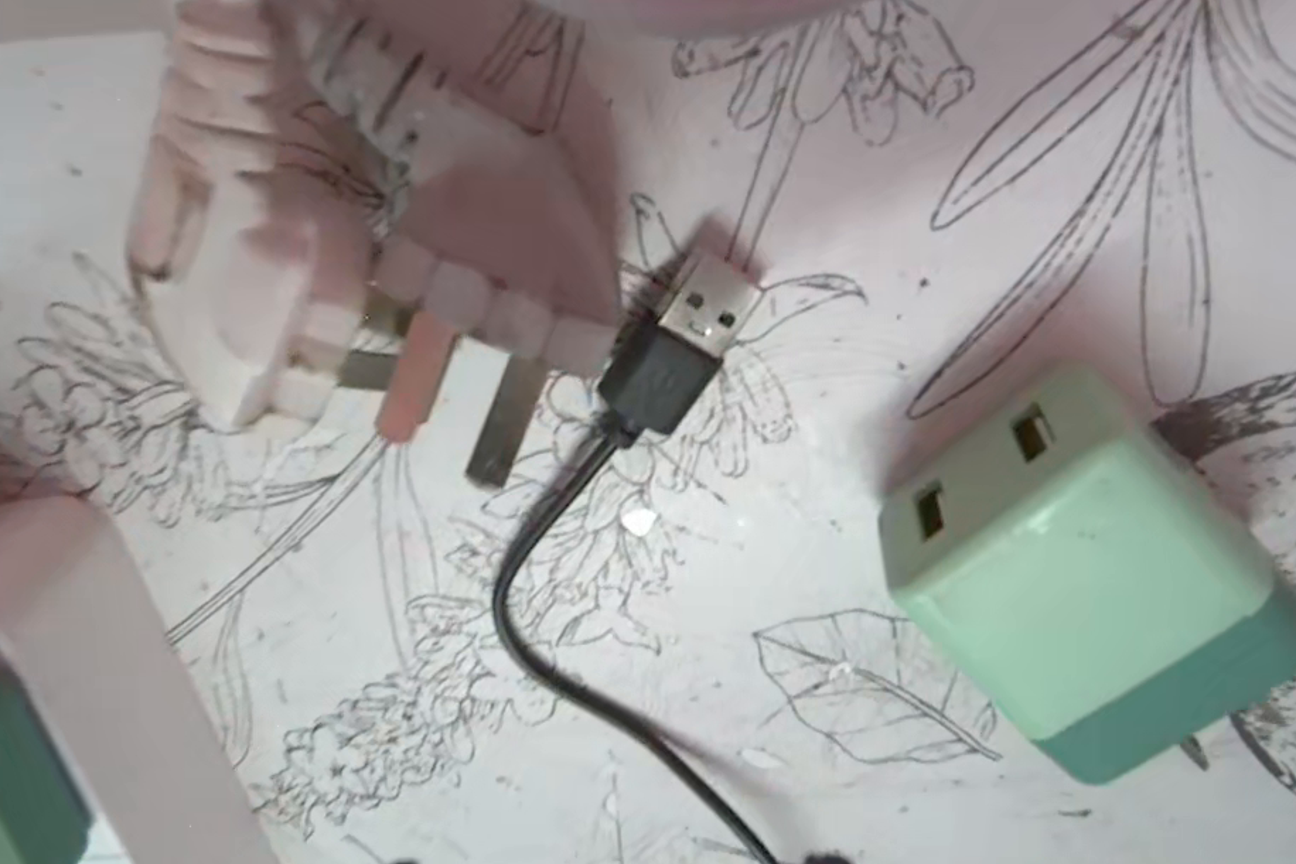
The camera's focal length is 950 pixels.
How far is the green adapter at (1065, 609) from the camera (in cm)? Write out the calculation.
Real size ≈ 4.0 cm
Endpoints: (980, 687), (1203, 485)
Size in pixels = √((1203 - 980)² + (687 - 485)²) = 301 px
Distance from the camera = focal length × real size / size in pixels = 950 × 4.0 / 301 = 12.6 cm
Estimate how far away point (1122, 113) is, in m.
0.13
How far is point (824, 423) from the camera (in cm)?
15.6
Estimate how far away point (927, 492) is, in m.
0.15
